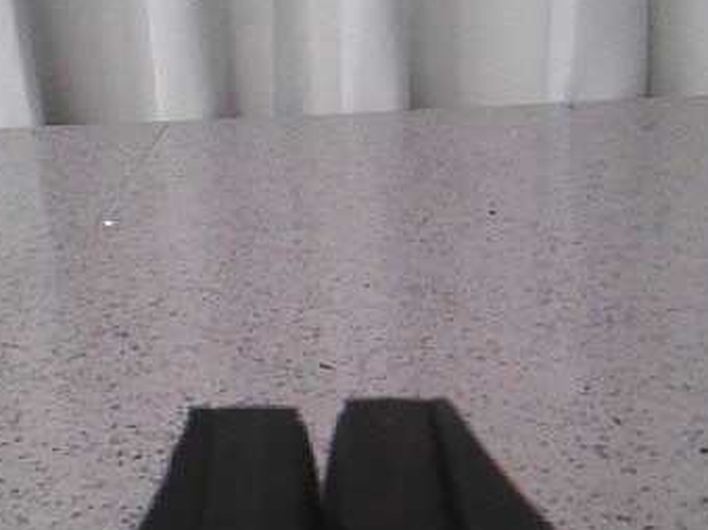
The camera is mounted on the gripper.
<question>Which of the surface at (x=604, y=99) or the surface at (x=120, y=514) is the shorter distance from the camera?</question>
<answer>the surface at (x=120, y=514)</answer>
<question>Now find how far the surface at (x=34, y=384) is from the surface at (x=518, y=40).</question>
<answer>about 44.8 cm</answer>
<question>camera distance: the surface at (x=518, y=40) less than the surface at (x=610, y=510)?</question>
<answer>no</answer>
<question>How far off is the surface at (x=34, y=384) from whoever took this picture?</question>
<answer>about 36.7 cm</answer>
